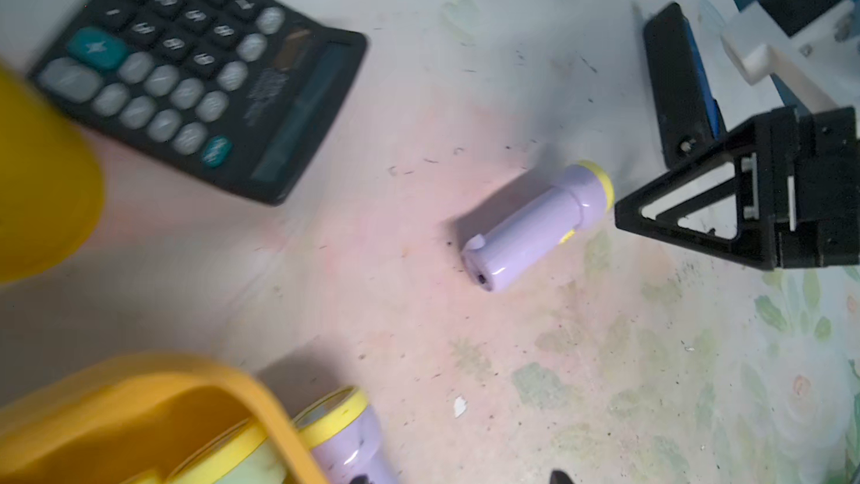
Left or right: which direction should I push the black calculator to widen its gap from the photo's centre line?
Left.
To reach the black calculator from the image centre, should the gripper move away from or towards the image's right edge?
Away from.
